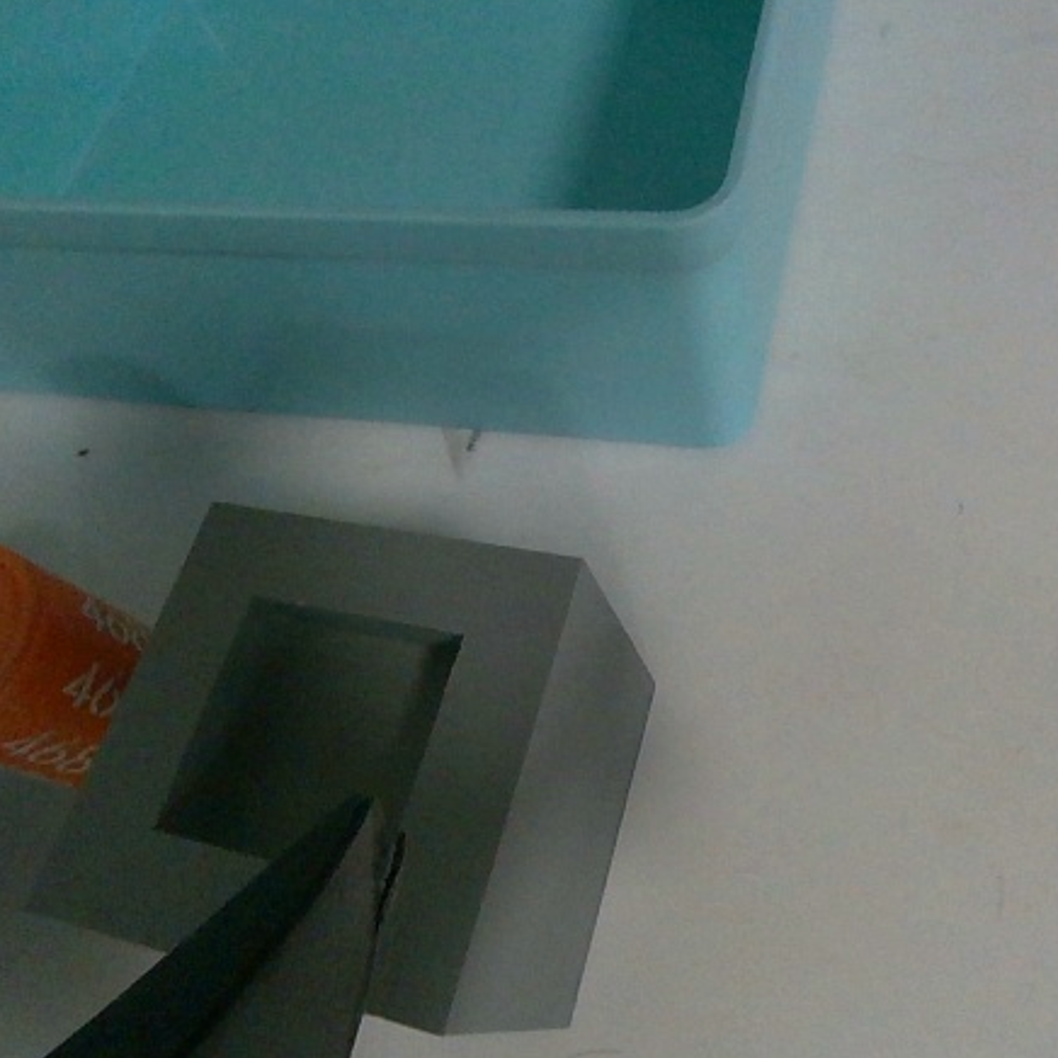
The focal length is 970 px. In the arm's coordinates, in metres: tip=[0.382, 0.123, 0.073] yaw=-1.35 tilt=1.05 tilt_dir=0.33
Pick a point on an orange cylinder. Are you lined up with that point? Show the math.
Orange cylinder: pixel (6, 666)
Where the gripper would land, going straight down: (800, 985)
Gap right in the picture ≈ -0.161 m
Gap up in the picture ≈ 0.055 m
Picture right, in the arm's axes = (cos(yaw), sin(yaw)) = (cos(-1.35), sin(-1.35)) = (0.219, -0.976)
Picture up, in the arm's axes = (-sin(yaw), cos(yaw)) = (0.976, 0.219)
Move = gap right × picture right + gap up × picture up = -0.161 × (0.219, -0.976) + 0.055 × (0.976, 0.219) = (0.018, 0.169) m
New position = tip + move = (0.382, 0.123) + (0.018, 0.169) = (0.400, 0.292) m
Length of the move = √(0.018² + 0.169²) = 0.170 m
Lined up (within 0.02 m)? 0.170 ≥ 0.02, so no
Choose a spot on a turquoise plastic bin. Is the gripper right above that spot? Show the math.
Turquoise plastic bin: pixel (549, 258)
Where the gripper would land, going straight down: (800, 985)
Gap right in the picture ≈ -0.040 m
Gap up in the picture ≈ 0.133 m
Picture right, in the arm's axes = (cos(yaw), sin(yaw)) = (cos(-1.35), sin(-1.35)) = (0.219, -0.976)
Picture up, in the arm's axes = (-sin(yaw), cos(yaw)) = (0.976, 0.219)
Move = gap right × picture right + gap up × picture up = -0.040 × (0.219, -0.976) + 0.133 × (0.976, 0.219) = (0.121, 0.068) m
New position = tip + move = (0.382, 0.123) + (0.121, 0.068) = (0.503, 0.191) m
Length of the move = √(0.121² + 0.068²) = 0.139 m
Lined up (within 0.02 m)? 0.139 ≥ 0.02, so no
